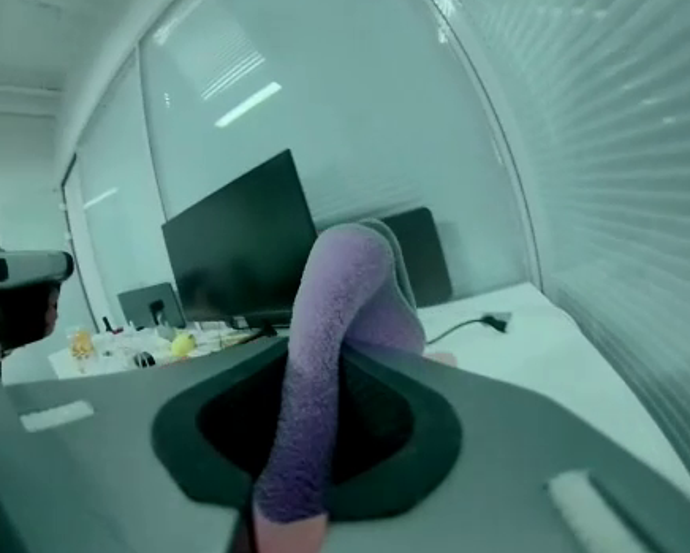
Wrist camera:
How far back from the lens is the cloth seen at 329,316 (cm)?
10.2

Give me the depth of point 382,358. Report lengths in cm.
9.3

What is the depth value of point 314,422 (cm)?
9.7

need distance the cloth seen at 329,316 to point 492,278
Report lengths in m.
0.641

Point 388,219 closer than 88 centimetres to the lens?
yes

